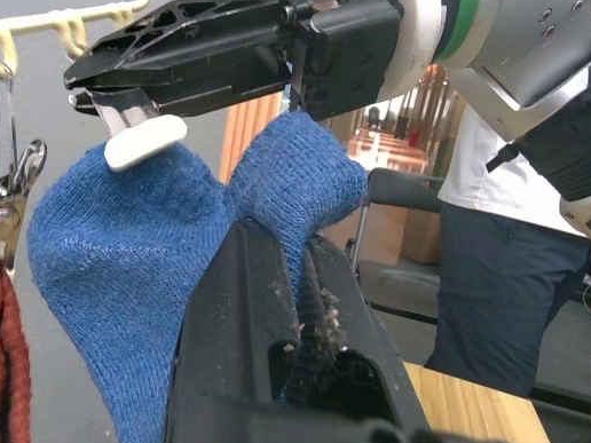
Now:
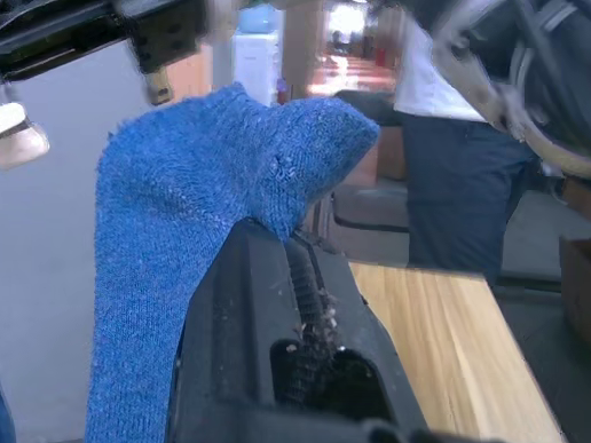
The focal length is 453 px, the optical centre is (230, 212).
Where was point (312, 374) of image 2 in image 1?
on the gripper
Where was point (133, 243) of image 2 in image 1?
hidden
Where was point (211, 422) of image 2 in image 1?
on the gripper
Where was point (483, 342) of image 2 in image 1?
out of view
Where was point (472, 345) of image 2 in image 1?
out of view
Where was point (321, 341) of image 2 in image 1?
on the gripper
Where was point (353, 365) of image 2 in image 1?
on the gripper
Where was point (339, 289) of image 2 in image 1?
on the gripper
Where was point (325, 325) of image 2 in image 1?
on the gripper
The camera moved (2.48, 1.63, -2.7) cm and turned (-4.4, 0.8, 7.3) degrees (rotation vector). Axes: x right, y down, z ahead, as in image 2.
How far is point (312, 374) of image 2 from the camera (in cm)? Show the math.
In image 1: it moves with the camera, so can't triangulate
Estimated depth ≈ 6.2 cm
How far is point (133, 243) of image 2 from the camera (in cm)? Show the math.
In image 1: hidden, so can't triangulate
Estimated depth ≈ 12.2 cm
